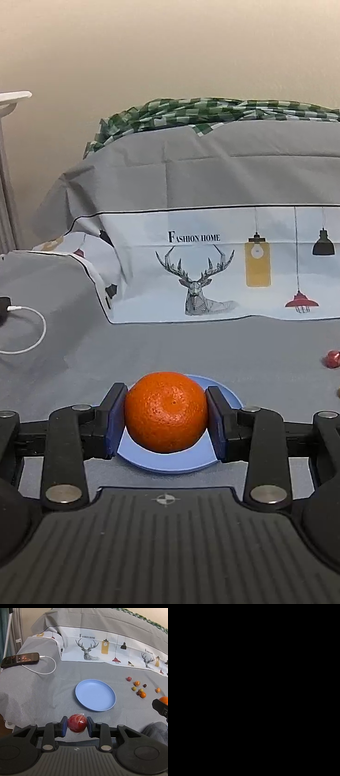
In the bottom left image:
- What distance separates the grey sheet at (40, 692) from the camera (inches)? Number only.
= 13
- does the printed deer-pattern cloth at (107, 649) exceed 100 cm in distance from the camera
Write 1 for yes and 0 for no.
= 0
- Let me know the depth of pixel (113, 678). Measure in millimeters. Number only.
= 609
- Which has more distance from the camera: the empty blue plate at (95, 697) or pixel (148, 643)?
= pixel (148, 643)
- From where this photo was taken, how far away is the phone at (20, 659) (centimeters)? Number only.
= 31
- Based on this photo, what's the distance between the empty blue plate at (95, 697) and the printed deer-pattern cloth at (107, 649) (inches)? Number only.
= 20
